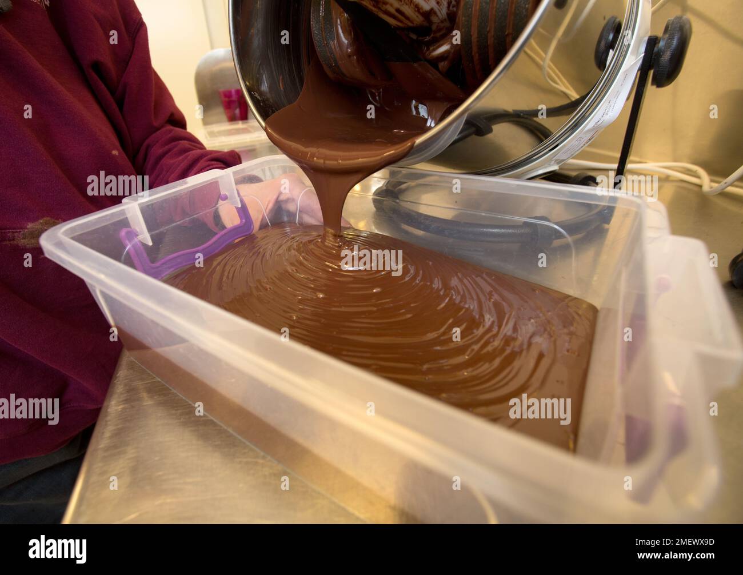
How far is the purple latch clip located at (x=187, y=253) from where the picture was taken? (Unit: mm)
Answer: 405 millimeters
